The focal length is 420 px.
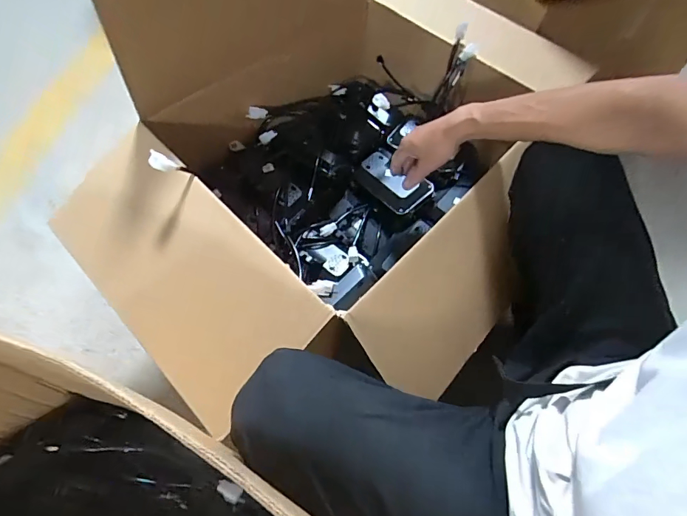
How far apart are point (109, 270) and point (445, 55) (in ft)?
2.264

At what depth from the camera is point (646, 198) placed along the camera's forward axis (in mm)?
515

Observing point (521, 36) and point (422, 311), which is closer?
point (422, 311)

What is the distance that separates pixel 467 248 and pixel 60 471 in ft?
2.075

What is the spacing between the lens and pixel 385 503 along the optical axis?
37.1 centimetres

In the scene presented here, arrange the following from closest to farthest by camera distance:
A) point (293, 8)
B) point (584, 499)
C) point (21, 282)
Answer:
point (584, 499) < point (293, 8) < point (21, 282)

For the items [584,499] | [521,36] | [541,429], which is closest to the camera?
[584,499]

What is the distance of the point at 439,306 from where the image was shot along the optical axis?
58.8cm

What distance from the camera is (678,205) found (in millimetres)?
503

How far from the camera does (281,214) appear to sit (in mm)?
764

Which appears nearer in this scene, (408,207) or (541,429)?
(541,429)

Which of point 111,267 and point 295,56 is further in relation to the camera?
point 295,56

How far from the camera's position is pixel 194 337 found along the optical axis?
54.8 cm

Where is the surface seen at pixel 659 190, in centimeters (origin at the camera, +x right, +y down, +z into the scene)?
(37.9, -8.1, 50.6)

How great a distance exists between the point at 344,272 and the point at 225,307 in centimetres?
27.9

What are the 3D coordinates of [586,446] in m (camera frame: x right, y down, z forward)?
(0.201, 0.155, 0.347)

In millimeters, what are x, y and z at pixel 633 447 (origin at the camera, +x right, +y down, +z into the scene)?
(199, 130, 290)

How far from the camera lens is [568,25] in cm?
88.1

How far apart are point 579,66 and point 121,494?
40.89 inches

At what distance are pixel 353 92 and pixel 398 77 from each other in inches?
4.04

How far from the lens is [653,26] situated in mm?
920

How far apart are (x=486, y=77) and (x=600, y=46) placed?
1.279ft

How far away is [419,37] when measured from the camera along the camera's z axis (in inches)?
31.56
